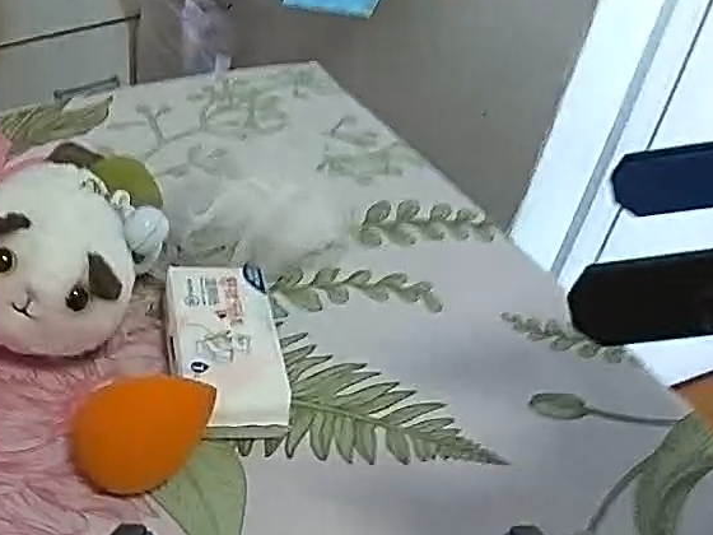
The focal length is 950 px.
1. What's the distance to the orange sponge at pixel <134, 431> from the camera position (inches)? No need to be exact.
13 inches.
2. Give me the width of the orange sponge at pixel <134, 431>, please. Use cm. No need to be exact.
5 centimetres.
